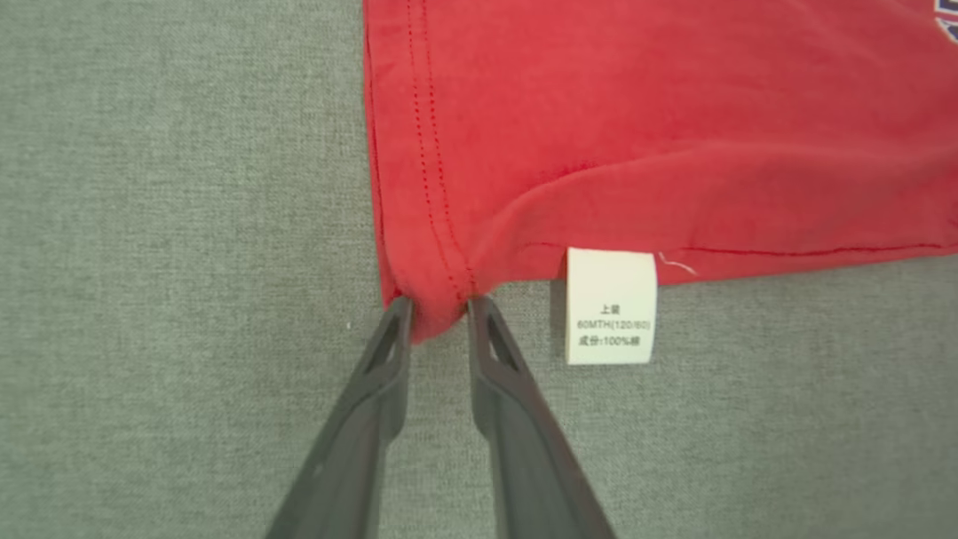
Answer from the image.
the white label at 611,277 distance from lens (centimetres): 11.8
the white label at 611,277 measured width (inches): 1.0
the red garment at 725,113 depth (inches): 5.3
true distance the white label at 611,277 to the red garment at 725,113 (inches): 2.8
